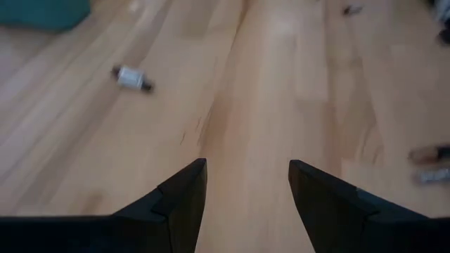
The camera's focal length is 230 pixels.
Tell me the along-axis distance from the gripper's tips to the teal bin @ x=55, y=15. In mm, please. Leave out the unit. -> 255
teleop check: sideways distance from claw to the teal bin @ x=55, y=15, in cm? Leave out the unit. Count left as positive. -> +25.2
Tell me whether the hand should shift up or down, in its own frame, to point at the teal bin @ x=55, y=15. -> up
